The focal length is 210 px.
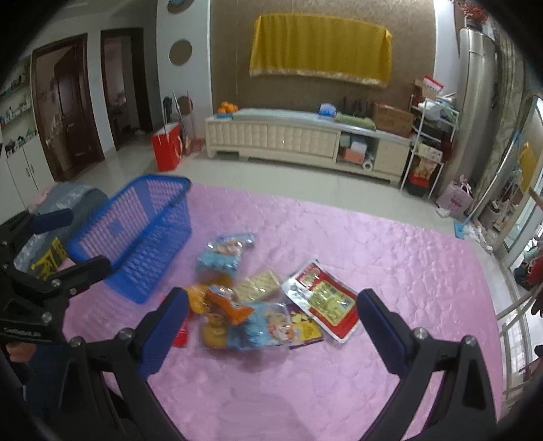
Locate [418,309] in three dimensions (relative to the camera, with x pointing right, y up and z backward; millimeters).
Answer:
(286, -153, -311)

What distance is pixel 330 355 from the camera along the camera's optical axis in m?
0.27

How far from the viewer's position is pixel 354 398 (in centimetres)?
21.2

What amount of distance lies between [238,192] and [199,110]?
182.1 cm

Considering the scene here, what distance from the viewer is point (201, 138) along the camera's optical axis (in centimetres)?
204.7

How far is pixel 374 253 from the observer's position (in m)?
0.42

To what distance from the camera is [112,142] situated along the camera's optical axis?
219.1 centimetres

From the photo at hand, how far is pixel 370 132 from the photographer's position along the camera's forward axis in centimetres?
130.0

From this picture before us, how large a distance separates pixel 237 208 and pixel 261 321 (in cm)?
31.9

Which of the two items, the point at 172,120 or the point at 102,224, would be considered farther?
the point at 172,120

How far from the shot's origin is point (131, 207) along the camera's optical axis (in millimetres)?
411

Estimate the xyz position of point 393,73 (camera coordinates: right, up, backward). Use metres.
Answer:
(1.032, 1.333, -1.146)

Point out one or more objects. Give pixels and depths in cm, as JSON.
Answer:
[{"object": "basket", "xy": [143, 234], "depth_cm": 27.8}]

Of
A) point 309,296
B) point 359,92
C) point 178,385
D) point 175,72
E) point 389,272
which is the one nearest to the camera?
point 178,385

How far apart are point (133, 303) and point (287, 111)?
1785 mm

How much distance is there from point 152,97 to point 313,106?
2783 mm

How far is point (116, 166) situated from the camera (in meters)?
1.88

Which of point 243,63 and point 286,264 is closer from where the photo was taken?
point 286,264
